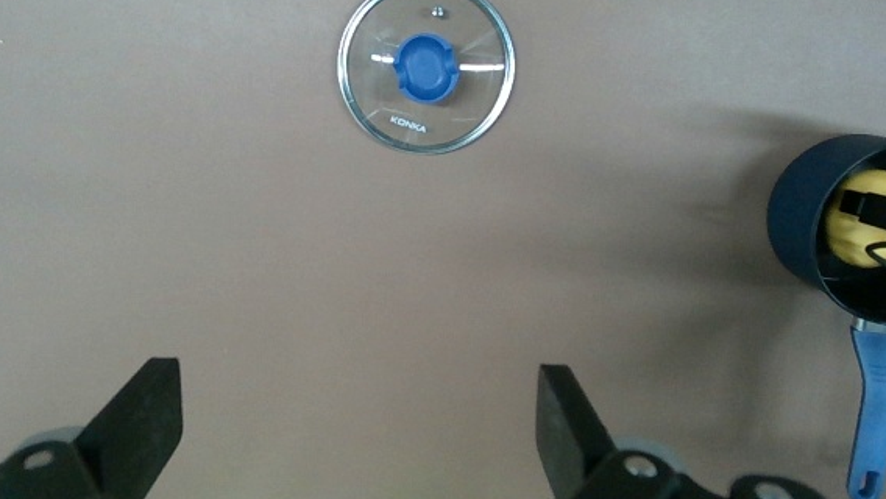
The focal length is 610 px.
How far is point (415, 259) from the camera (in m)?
0.63
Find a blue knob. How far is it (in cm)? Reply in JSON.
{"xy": [426, 66], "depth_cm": 54.5}
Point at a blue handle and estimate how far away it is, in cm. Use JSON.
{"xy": [866, 459], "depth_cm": 55.9}
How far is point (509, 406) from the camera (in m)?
0.66
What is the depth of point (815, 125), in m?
0.60
